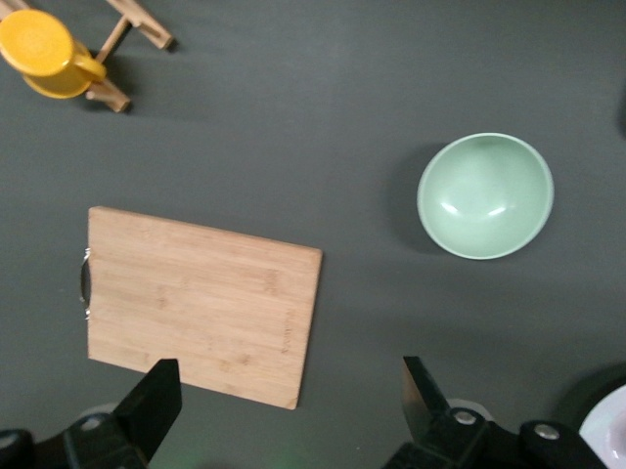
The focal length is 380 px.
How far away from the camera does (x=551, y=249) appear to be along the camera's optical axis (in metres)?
0.451

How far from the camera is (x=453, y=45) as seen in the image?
423 millimetres

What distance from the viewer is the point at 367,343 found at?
1.684 feet

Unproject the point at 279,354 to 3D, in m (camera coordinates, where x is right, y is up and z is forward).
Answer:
(-0.051, -0.160, 0.524)

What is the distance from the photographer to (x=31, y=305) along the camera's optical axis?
59.0 centimetres

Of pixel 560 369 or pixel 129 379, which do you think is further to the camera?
pixel 129 379

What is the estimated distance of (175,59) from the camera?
0.475 meters

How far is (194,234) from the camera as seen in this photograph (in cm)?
50.7

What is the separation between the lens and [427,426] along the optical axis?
0.113 m

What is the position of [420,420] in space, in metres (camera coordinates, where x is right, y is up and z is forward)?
(0.034, -0.059, 0.123)

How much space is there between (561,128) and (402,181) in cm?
18.4

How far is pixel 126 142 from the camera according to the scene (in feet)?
1.668

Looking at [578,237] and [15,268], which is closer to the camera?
[578,237]

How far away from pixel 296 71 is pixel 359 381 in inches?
16.36

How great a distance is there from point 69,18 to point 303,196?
379 mm

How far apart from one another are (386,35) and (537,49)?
0.164 m

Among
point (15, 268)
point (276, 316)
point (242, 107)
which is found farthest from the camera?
point (15, 268)
